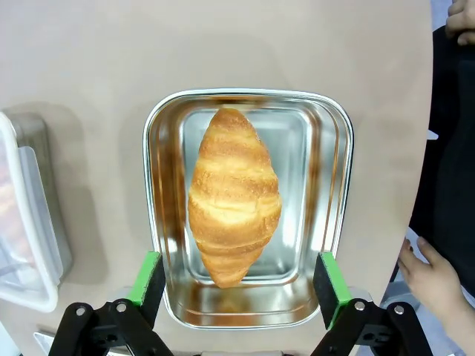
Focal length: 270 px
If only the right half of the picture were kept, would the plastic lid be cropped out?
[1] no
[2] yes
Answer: 2
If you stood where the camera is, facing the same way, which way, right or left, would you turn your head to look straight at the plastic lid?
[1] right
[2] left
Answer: 2
